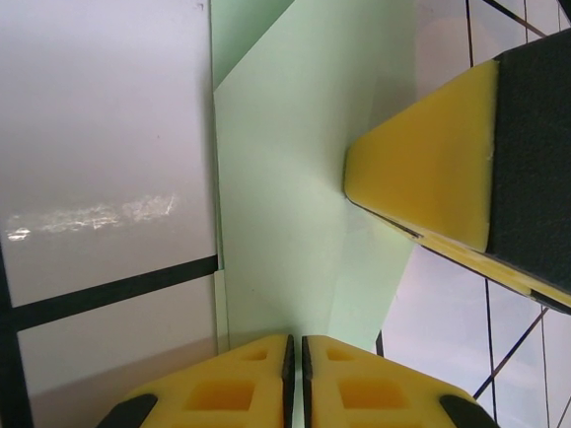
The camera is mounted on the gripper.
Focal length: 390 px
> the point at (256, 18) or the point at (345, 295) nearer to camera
the point at (256, 18)
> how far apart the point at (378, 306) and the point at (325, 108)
approximately 6.9 centimeters
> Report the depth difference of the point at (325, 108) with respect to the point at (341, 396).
approximately 3.7 centimeters
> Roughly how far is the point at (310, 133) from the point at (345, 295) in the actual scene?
approximately 5.0 centimeters
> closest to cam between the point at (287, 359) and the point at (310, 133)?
the point at (287, 359)
